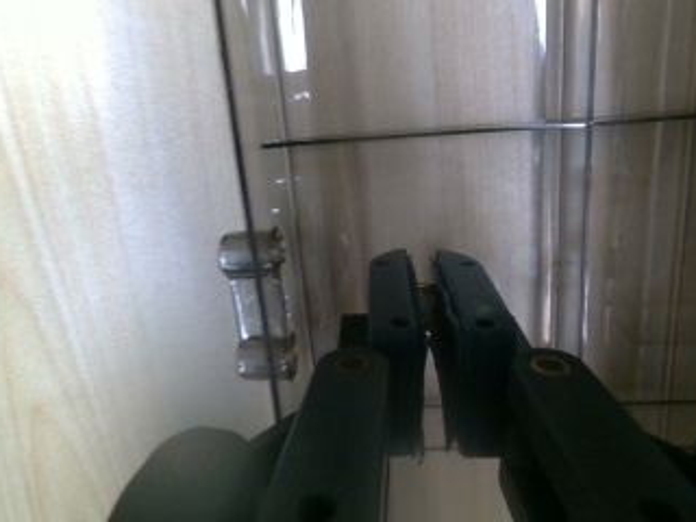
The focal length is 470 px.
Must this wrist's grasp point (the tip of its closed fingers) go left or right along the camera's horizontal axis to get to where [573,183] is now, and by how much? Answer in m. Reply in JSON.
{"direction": "right", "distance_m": 0.036}

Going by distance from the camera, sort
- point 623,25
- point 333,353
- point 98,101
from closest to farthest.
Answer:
1. point 333,353
2. point 623,25
3. point 98,101

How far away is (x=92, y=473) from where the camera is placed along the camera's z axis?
5.87 inches

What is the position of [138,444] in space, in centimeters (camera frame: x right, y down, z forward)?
(-6.2, 5.5, 14.4)

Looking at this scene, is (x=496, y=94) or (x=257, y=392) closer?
(x=496, y=94)

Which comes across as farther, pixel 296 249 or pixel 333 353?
pixel 296 249

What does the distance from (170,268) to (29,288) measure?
0.136 ft

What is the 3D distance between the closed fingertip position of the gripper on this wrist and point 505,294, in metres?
0.024

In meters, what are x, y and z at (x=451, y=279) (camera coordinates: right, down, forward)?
(0.019, 0.003, 0.085)

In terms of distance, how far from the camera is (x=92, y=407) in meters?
0.142

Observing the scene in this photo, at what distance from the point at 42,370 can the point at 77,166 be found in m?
0.061

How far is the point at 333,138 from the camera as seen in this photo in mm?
112

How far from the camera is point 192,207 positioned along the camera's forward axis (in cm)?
12.2

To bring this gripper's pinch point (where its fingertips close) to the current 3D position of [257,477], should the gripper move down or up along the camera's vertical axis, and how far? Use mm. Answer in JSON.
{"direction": "down", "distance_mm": 21}

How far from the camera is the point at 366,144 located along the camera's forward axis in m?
0.112

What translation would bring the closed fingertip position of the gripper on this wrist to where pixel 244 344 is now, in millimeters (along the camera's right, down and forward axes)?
(-41, 13, 1)

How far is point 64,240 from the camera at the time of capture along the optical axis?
129 mm

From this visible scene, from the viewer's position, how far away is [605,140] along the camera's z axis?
0.104 m

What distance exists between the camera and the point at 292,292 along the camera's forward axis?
0.124 metres

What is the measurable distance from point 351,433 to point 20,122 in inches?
4.63

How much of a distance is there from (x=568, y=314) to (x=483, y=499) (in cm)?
6.1

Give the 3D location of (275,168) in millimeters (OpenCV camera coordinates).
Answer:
(-17, -22, 116)

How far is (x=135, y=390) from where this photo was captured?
13.9 centimetres

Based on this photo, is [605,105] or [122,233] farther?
[122,233]

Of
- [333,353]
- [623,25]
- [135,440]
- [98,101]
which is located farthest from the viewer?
[135,440]

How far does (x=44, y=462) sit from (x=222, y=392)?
6.4 centimetres
